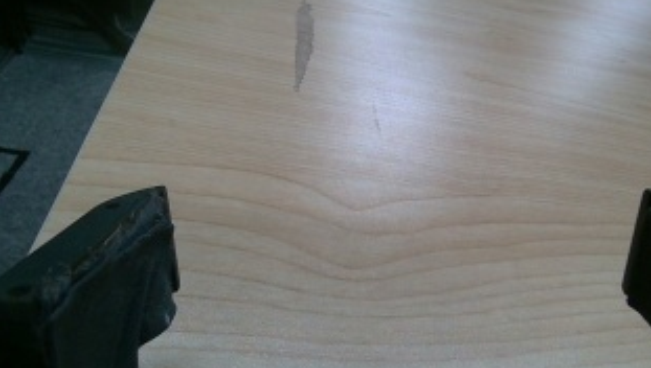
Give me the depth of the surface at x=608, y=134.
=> Around 232mm.
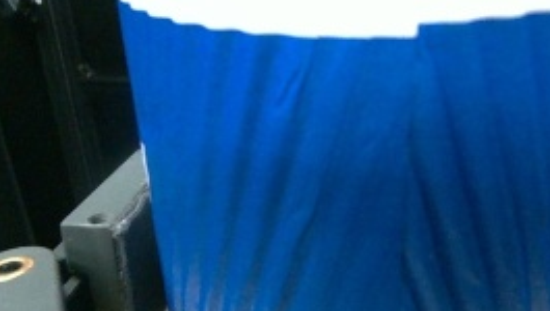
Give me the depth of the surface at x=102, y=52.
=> Around 1316mm.
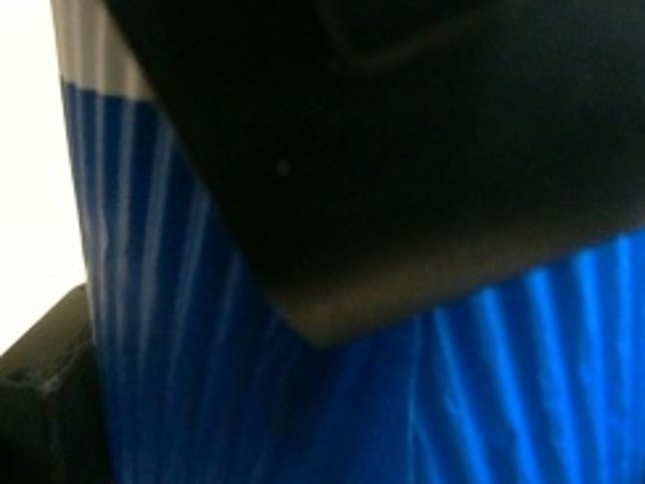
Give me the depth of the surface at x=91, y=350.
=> Around 70mm.
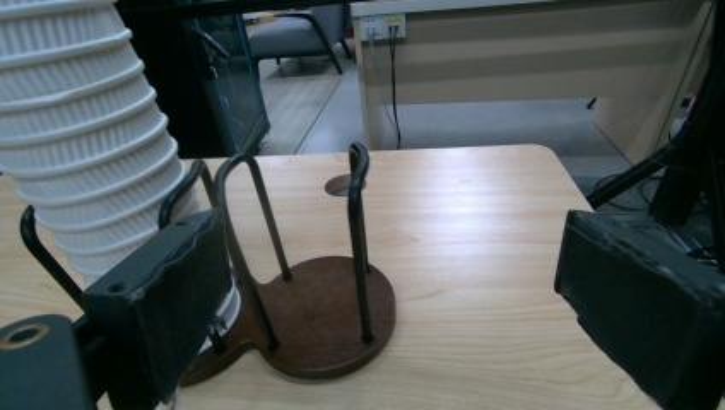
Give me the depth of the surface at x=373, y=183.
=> Around 435mm.
